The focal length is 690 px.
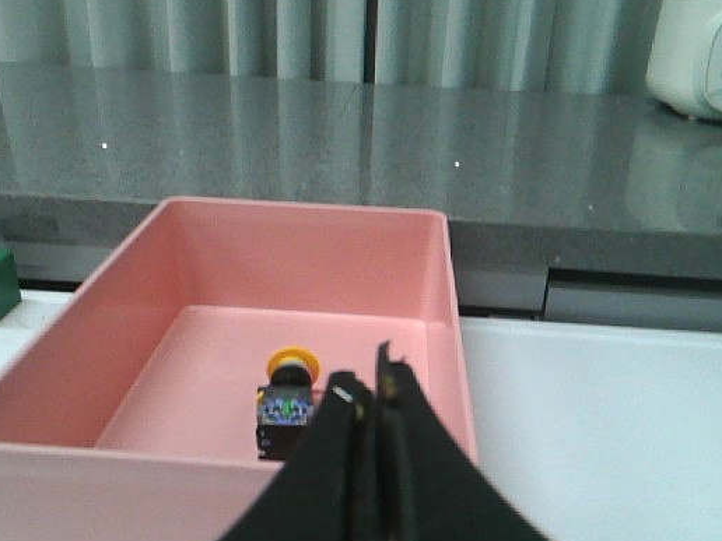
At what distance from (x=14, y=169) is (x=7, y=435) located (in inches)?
14.87

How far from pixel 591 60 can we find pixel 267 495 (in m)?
1.181

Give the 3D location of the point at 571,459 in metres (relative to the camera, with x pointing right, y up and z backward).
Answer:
(0.138, -0.123, -0.461)

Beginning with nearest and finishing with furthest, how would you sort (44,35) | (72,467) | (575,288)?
(72,467)
(575,288)
(44,35)

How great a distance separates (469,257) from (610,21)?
69.0cm

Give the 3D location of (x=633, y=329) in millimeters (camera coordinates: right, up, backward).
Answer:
(241, -52, -618)

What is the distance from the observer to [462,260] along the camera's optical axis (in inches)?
23.88

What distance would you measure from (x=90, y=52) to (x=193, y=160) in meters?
0.615

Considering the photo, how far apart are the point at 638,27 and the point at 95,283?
0.994 m

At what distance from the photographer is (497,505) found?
0.075 m

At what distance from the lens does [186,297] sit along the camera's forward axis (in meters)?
0.611

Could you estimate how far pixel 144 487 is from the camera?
0.311m

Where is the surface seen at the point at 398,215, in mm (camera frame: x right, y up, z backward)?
(31, 45, -571)

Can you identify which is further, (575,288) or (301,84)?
(301,84)

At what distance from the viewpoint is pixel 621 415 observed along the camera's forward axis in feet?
1.657

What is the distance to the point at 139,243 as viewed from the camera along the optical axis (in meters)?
0.515

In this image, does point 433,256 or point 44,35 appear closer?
point 433,256

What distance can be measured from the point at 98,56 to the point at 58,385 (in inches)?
36.19

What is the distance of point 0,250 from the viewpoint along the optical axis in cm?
60.0

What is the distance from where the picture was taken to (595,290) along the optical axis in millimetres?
612

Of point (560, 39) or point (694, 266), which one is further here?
point (560, 39)

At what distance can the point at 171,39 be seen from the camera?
3.772 ft

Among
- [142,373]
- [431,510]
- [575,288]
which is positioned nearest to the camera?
[431,510]
